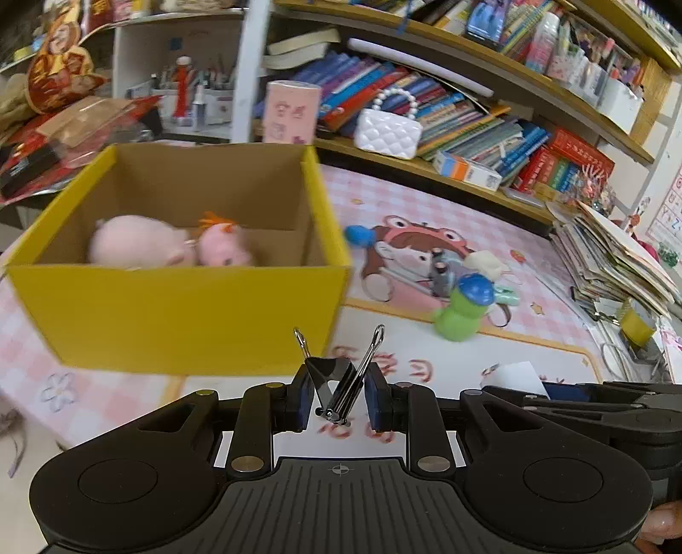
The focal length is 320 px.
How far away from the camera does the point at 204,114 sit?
2.068ft

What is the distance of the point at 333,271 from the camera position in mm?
183

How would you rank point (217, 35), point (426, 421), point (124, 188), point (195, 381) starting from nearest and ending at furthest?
point (426, 421) < point (195, 381) < point (124, 188) < point (217, 35)

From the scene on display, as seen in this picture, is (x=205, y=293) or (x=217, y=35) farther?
(x=217, y=35)

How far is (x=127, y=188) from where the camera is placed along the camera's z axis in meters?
0.302

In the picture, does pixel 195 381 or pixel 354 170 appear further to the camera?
pixel 354 170

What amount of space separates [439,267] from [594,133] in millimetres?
849

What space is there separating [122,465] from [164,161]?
34.8cm

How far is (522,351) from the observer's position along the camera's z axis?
0.345 m

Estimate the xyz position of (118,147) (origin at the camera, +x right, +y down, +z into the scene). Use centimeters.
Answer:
(-25.6, -16.8, 26.8)

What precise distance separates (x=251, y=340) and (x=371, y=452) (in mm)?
127

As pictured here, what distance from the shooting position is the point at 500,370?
0.192 metres

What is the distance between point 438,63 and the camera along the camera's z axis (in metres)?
0.536

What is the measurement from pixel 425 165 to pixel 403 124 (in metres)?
0.106

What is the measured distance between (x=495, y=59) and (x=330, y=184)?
41.8cm

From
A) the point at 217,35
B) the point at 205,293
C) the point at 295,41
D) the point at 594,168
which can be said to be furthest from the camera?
the point at 217,35

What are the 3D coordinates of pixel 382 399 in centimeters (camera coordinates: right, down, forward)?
(1.3, 3.4, 10.0)

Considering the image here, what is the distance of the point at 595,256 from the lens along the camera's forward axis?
45.3 centimetres

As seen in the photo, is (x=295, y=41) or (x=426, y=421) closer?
(x=426, y=421)

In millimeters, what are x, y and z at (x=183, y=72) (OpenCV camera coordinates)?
(-333, -467, 486)

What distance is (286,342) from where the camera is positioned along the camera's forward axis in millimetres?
224

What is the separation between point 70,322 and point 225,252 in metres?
0.159

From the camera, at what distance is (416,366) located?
0.978 ft
